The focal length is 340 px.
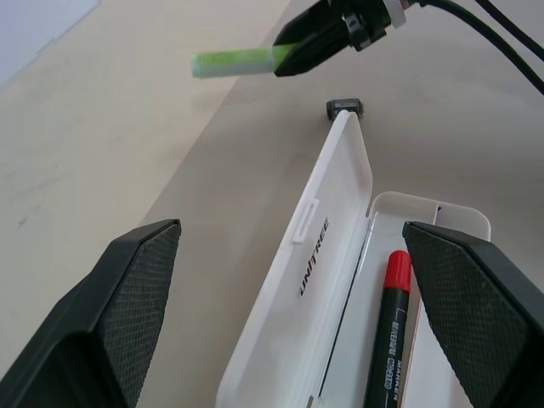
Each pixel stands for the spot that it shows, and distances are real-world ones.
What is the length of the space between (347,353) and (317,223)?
3.62 inches

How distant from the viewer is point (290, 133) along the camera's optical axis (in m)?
0.30

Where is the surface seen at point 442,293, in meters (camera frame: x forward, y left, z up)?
(0.081, -0.042, -0.022)

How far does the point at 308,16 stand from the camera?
0.25 m

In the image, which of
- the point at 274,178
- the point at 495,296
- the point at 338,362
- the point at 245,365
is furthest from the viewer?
the point at 274,178

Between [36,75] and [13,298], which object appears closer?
[13,298]

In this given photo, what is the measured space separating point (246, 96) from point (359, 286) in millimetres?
218

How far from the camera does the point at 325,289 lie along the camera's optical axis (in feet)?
0.68

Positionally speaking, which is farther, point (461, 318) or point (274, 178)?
point (274, 178)

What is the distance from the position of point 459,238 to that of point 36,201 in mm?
351

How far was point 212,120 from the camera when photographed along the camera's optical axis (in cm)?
33.3

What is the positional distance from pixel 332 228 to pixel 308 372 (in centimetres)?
8.4

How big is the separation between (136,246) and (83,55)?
0.45 meters

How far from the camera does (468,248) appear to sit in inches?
2.86

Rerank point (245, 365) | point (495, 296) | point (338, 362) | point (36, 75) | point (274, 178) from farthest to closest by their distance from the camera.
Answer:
point (36, 75) > point (274, 178) > point (338, 362) > point (245, 365) > point (495, 296)

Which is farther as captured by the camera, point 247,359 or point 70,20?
point 70,20

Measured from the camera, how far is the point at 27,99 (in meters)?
0.38

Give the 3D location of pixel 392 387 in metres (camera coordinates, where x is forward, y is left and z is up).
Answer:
(0.186, -0.067, -0.102)

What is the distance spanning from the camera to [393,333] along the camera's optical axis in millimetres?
199

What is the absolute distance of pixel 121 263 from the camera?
0.222 ft

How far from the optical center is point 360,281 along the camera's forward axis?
0.772ft

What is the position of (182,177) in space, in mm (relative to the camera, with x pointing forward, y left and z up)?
(301, 80, 25)

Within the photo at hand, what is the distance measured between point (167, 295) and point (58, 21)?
0.44 meters
